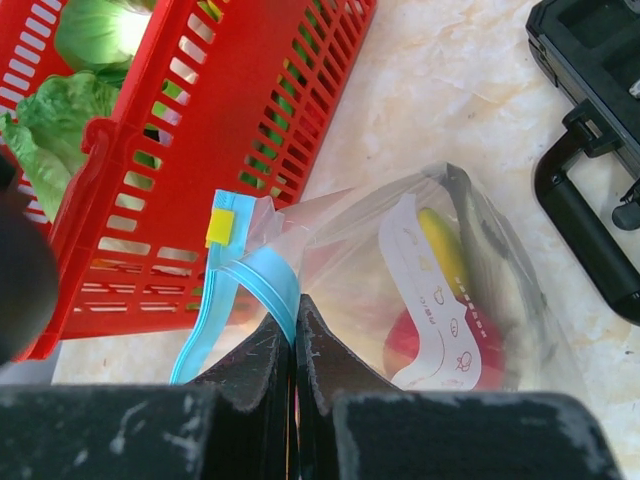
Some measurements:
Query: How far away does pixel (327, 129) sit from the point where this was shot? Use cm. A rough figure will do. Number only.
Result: 46
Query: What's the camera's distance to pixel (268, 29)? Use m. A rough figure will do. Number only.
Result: 0.34
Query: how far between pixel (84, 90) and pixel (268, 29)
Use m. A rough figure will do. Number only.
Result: 0.18
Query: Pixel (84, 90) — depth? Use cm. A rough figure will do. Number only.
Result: 38
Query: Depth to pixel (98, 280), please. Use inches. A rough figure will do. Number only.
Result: 11
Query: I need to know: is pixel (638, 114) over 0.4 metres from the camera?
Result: No.
